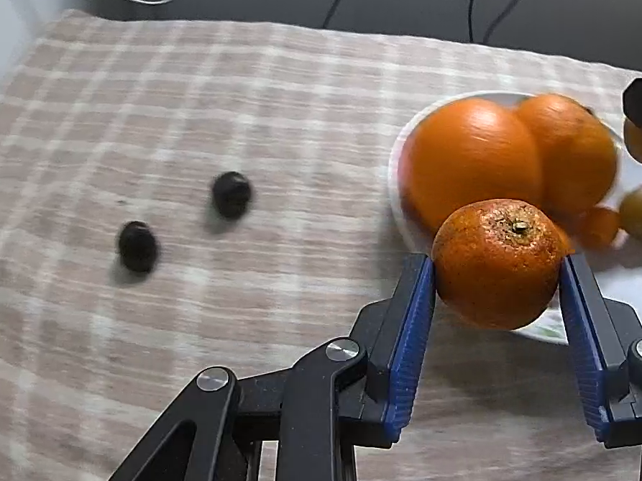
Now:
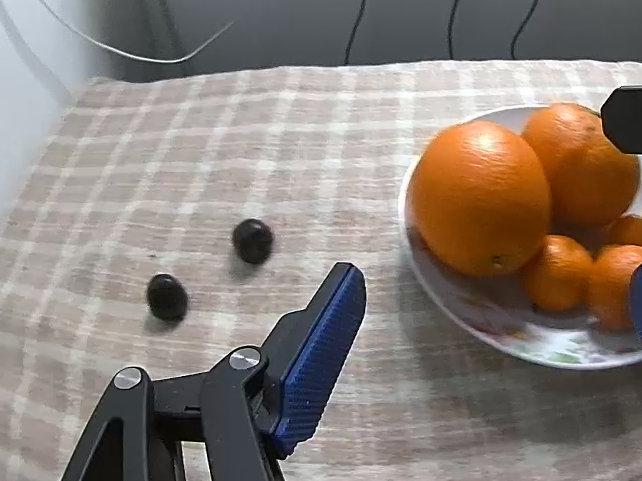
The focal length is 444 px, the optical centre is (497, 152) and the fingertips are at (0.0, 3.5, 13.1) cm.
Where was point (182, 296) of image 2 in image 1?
[154, 246]
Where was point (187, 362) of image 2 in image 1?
[159, 317]
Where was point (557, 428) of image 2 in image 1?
[532, 401]
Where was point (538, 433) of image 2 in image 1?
[514, 405]
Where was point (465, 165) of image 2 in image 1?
[471, 138]
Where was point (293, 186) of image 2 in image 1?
[274, 143]
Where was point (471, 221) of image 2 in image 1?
[472, 193]
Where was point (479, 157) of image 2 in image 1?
[485, 132]
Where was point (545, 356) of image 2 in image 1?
[527, 330]
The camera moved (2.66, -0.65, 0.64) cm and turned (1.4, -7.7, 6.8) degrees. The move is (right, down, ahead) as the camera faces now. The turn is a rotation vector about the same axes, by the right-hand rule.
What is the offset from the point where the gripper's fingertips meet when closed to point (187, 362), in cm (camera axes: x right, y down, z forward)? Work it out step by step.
In image 1: (159, 317)
Lens distortion: too large to triangulate
Depth by eye ≈ 15.8 cm
Right of the camera ≈ -15.1 cm
Down from the camera ≈ 10.2 cm
Offset = (right, down, depth) − fingertips = (-15.1, 10.2, 15.8) − (0.0, 3.5, 13.1) = (-15.1, 6.7, 2.7) cm
Between the fingers? no
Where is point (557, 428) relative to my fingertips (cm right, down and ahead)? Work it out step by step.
In image 1: (532, 401)
Lens distortion: large, but it mostly cancels out here
Without the rotation = (532, 401) rotated by (-1.4, 7.7, -6.8) degrees = (625, 412)
Disparity in x = 625 − 557 = 68 px
Pixels from centre = 625 − 497 = 128 px
Depth = (focal length × move right − pixels from centre × move ahead) / disparity = (444 × 2.66 − 128 × 0.64) / 68 = (1181.04 − 81.92) / 68 = 1099.12 / 68 = 16.2 cm
Right of the camera ≈ 2.6 cm
Down from the camera ≈ 11.8 cm
Offset = (right, down, depth) − fingertips = (2.6, 11.8, 16.2) − (0.0, 3.5, 13.1) = (2.6, 8.3, 3.1) cm
Between the fingers? no
